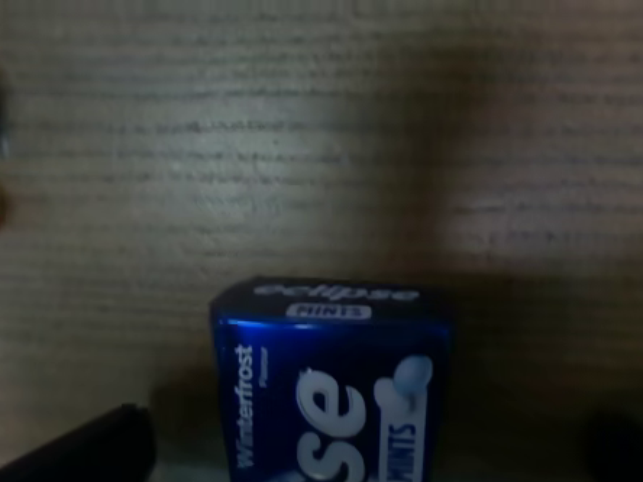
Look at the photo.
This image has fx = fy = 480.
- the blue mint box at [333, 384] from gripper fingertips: 28mm
